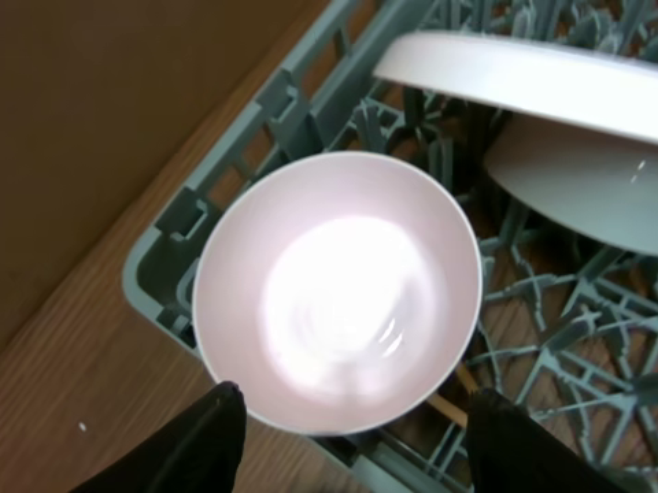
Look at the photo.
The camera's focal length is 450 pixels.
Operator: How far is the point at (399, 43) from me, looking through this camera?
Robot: Roughly 18.1 centimetres.
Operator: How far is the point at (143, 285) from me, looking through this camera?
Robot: Roughly 24.9 centimetres.
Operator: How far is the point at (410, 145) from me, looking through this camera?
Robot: Roughly 34.3 centimetres.
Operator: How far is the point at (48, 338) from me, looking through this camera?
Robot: Roughly 36.4 centimetres.
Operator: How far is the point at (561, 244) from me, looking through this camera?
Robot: Roughly 28.2 centimetres.
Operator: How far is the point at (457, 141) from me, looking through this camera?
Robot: Roughly 31.8 centimetres.
